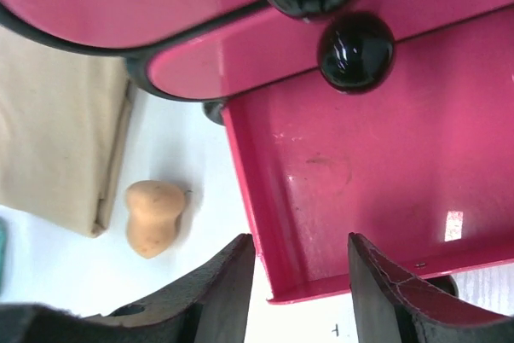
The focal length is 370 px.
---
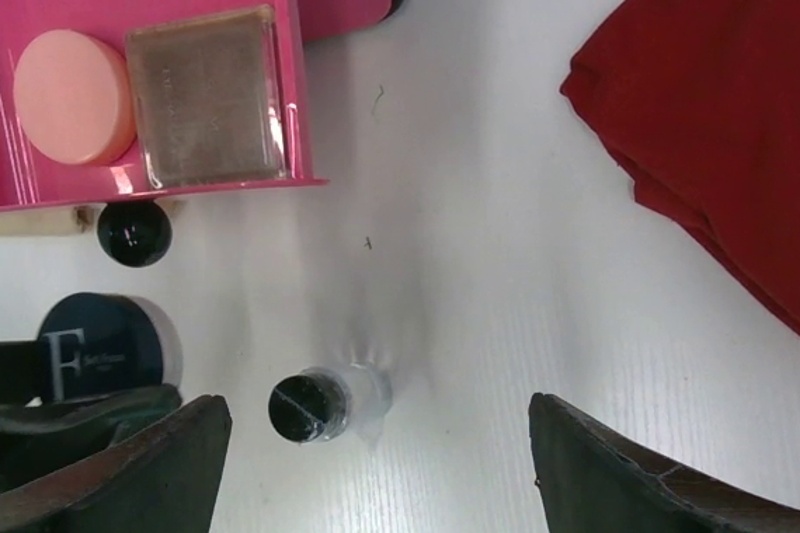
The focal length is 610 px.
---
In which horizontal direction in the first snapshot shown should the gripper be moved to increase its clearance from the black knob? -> left
